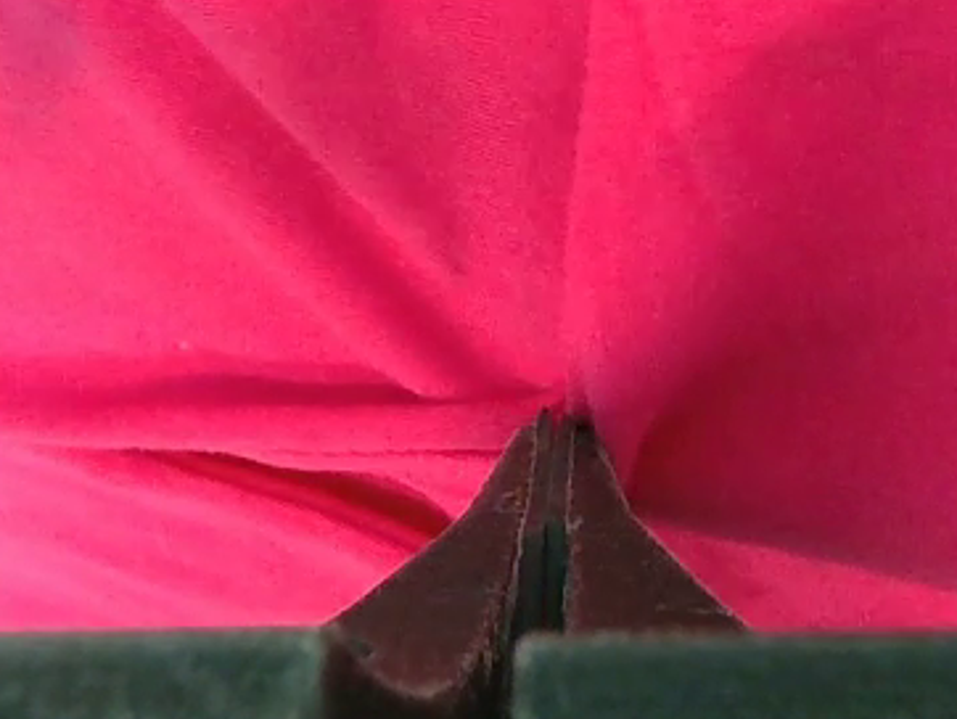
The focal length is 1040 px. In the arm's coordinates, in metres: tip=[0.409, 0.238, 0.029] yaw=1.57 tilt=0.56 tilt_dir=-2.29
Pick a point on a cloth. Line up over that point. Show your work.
Cloth: at (886, 85)
Going straight down, the gripper lands at: (559, 452)
Offset right in the image: about 0.039 m
Offset up in the image: about 0.059 m
Image right, in the arm's axes = (cos(yaw), sin(yaw)) = (cos(1.57), sin(1.57)) = (0.001, 1.000)
Image up, in the arm's axes = (-sin(yaw), cos(yaw)) = (-1.000, 0.001)
Move = offset right * image right + offset up * image up = 0.039 * (0.001, 1.000) + 0.059 * (-1.000, 0.001) = (-0.059, 0.039) m
Goal = tip + move = (0.409, 0.238) + (-0.059, 0.039) = (0.350, 0.277) m
Distance to move = sqrt((-0.059)^2 + 0.039^2) = 0.071 m
Lined up before moving (within 0.02 m)? 0.071 >= 0.02, so no
